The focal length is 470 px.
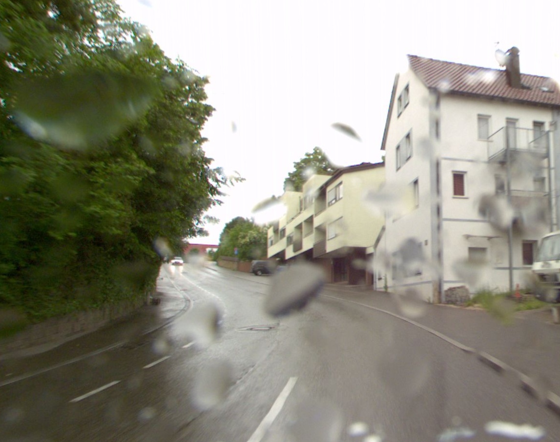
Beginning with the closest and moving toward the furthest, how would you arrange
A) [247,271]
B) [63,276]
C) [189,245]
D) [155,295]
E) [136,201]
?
[63,276] → [136,201] → [189,245] → [155,295] → [247,271]

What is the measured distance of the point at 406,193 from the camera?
73.0ft

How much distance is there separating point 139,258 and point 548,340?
42.3ft

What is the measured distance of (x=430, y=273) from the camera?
18.4 meters

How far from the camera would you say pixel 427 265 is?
1877 centimetres

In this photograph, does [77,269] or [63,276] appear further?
[77,269]

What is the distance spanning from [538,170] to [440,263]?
6.36 metres

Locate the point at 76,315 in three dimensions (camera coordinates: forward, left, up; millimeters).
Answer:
(13773, 4841, -2433)

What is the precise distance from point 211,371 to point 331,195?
104ft

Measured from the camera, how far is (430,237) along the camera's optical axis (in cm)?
1856

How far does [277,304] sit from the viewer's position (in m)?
21.6

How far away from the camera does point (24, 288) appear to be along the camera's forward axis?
1128cm

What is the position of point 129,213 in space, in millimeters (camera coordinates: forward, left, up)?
(13262, 3446, 115)

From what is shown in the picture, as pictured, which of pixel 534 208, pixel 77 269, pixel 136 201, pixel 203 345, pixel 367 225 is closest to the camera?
pixel 203 345

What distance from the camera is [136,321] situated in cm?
1593

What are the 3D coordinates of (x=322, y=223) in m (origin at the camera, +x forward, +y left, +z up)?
(40.69, -3.80, -0.20)

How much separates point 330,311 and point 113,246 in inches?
292

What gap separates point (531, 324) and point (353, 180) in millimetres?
25631

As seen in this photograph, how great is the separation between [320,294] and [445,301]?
430 inches

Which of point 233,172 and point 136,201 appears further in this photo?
point 233,172

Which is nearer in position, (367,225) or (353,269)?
(367,225)

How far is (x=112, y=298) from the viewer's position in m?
16.3

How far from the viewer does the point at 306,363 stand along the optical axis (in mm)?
8173
